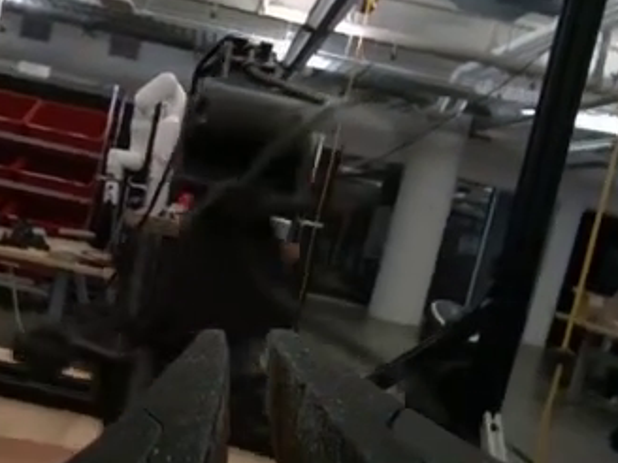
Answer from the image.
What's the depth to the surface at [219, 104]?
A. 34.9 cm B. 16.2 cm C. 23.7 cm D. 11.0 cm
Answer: A. 34.9 cm
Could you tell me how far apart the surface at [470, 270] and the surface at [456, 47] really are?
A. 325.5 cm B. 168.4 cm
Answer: B. 168.4 cm
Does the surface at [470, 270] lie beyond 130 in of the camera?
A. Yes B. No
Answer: A. Yes
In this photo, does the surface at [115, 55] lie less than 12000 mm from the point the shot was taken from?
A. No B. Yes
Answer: B. Yes
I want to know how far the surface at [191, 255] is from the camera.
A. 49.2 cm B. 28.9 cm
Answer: B. 28.9 cm
